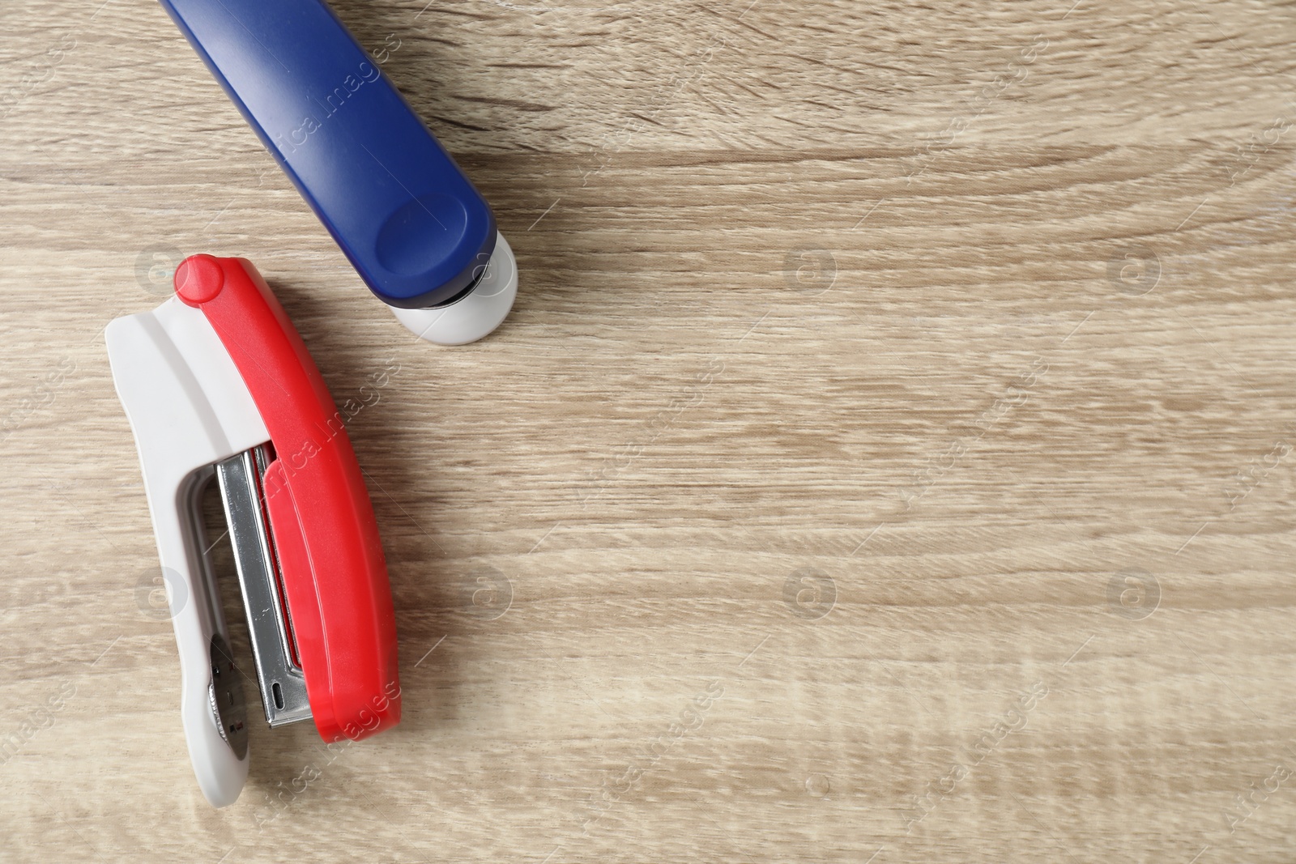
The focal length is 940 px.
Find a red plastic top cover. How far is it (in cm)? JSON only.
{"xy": [311, 504], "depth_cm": 21.0}
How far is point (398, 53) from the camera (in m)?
0.227
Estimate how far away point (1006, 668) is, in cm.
22.6
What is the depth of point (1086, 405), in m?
0.228
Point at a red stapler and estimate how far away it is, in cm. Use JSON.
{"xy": [274, 512], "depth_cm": 21.0}
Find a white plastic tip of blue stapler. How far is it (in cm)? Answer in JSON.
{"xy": [471, 304], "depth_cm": 21.7}
